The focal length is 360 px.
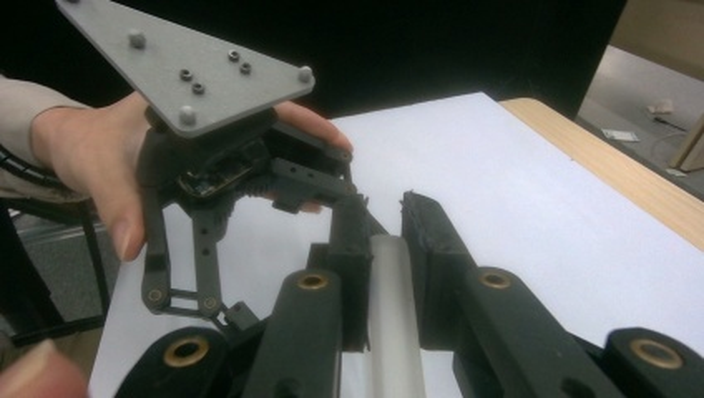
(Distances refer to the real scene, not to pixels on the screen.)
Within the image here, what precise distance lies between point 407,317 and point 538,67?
5.116 feet

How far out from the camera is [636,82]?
2039mm

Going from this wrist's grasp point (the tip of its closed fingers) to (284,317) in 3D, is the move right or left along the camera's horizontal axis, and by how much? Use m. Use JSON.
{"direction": "left", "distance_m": 0.020}

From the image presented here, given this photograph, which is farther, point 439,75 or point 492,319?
point 439,75

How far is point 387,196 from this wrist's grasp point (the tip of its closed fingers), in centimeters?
27.6

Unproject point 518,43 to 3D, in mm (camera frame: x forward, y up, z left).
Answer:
(1335, 579, -620)

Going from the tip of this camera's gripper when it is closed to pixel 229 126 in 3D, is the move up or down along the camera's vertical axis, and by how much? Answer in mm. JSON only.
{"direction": "up", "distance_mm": 42}

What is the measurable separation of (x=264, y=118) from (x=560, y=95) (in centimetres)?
144.6

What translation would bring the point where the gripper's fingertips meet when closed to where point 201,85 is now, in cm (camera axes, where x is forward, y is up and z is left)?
(3.0, 5.2, 6.9)

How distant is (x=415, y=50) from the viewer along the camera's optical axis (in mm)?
1161

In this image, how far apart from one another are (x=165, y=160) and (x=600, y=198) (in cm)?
40.2

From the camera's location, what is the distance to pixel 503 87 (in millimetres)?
1426

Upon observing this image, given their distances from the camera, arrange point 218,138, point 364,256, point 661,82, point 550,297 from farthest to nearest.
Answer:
point 661,82, point 550,297, point 218,138, point 364,256

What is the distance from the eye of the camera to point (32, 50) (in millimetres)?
668

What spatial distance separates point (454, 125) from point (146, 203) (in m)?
0.414

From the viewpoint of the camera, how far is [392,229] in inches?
13.75

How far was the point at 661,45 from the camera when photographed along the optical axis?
138.9cm

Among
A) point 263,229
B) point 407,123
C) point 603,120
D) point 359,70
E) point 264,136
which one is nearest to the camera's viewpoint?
point 264,136

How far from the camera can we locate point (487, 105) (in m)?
0.531

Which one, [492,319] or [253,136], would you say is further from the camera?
[253,136]

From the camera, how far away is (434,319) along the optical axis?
0.080 metres

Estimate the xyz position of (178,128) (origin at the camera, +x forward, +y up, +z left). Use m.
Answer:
(0.137, 0.027, 0.066)

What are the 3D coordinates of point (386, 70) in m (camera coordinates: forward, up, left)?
(1.151, 0.412, -0.108)

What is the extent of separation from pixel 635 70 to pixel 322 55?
7.003ft

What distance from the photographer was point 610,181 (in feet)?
1.364

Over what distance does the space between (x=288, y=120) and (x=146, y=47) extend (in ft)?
0.303

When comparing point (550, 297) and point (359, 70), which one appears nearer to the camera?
point (550, 297)
